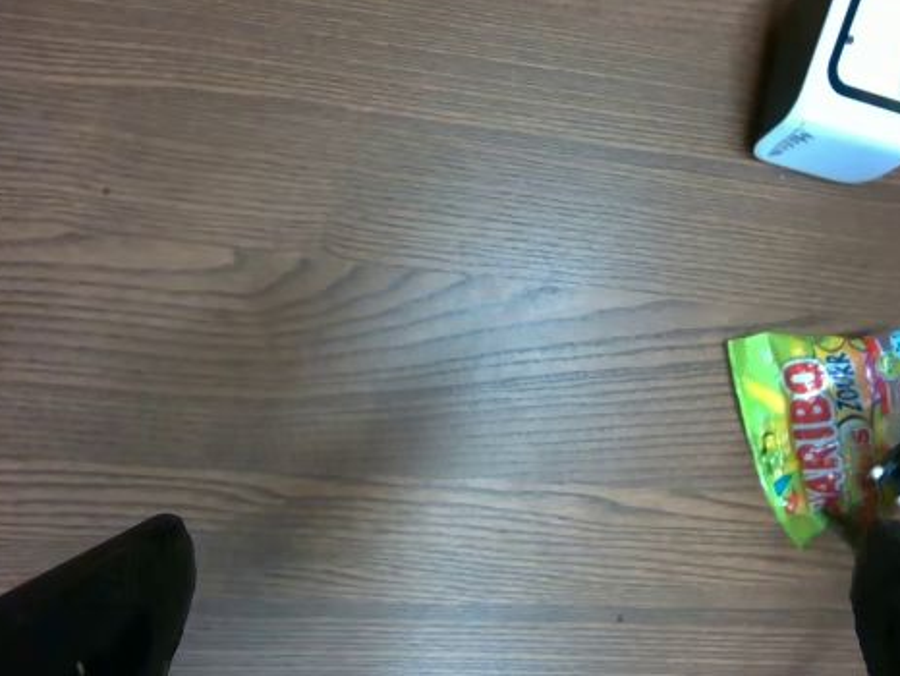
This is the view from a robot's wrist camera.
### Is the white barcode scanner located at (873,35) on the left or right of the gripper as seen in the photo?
Right

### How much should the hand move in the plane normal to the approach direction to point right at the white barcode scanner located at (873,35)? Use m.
Right: 0.198 metres / up: 0.068 metres

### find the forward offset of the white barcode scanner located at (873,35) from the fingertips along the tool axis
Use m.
0.310 metres

